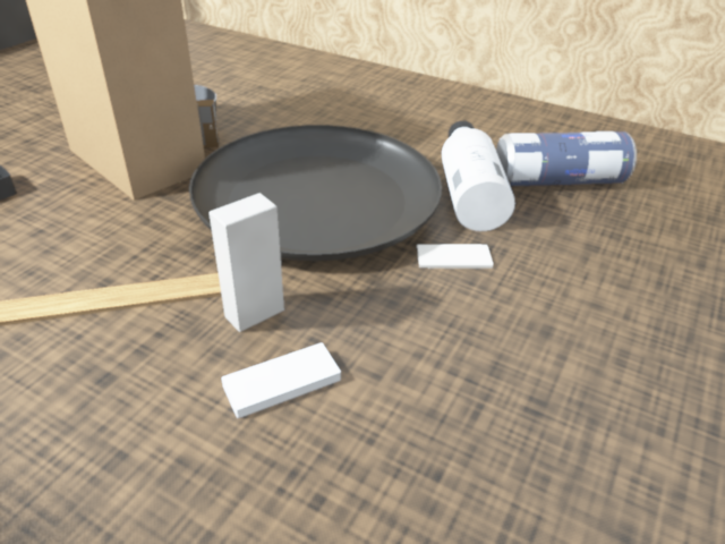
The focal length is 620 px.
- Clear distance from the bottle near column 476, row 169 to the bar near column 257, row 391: 199 mm
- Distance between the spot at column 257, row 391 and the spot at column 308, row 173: 304 mm
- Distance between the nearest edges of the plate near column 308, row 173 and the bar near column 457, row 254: 11 mm
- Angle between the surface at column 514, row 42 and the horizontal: 90°
